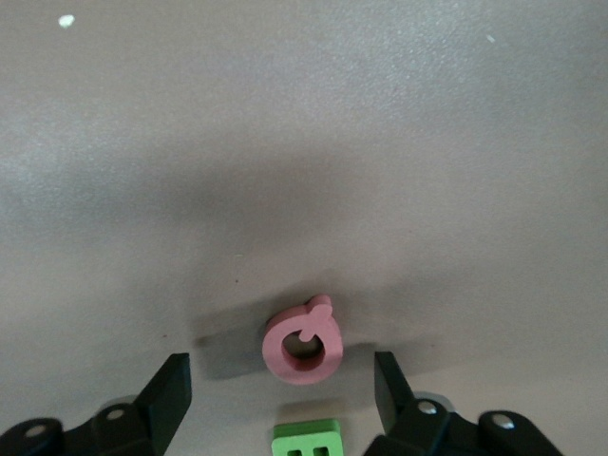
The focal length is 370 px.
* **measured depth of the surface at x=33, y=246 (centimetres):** 14
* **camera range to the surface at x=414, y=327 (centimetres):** 15
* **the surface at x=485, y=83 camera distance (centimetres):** 13
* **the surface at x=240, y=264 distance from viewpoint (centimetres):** 15
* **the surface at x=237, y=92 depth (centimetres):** 13
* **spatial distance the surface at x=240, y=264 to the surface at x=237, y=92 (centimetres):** 6
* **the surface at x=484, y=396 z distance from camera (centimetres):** 16
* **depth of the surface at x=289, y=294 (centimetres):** 15
